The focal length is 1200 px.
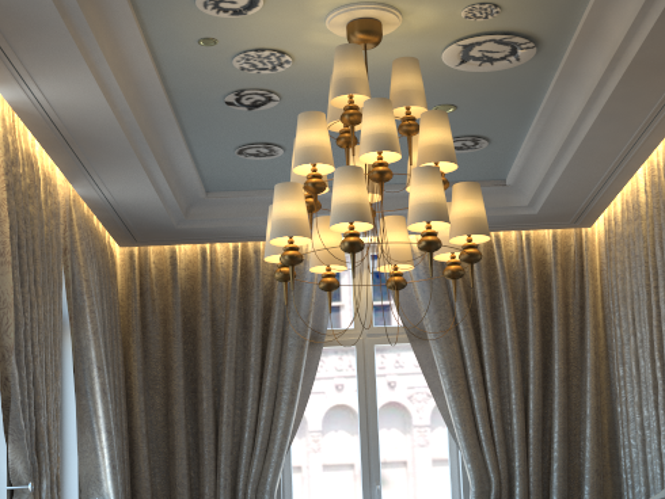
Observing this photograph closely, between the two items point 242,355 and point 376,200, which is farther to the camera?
point 242,355

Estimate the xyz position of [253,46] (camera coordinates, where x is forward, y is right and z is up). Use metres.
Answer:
(8.37, -0.54, 1.38)

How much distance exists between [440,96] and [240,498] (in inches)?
189

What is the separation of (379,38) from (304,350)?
5061 millimetres

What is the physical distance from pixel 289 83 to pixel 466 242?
2.19 metres

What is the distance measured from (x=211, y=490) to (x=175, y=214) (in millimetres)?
2784

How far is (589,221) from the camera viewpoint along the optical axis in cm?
1242

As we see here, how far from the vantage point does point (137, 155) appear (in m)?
9.78

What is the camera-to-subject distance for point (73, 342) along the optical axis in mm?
10702

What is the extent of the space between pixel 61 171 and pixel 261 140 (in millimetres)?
1673

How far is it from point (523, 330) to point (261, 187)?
126 inches

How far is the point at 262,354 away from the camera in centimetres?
1259

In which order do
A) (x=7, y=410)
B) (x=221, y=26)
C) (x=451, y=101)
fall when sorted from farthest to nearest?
(x=451, y=101) → (x=7, y=410) → (x=221, y=26)

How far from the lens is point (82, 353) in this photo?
35.7 ft

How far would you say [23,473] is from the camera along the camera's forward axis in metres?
8.64

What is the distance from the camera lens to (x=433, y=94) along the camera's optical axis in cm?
939

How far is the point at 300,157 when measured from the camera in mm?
7411

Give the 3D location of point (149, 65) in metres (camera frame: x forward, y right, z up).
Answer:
(8.49, -1.26, 1.26)

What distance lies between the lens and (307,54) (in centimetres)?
854

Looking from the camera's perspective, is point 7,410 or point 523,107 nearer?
point 7,410

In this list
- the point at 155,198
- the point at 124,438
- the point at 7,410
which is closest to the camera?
the point at 7,410

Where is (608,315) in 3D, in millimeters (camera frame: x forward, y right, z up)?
(12520, 2886, -689)
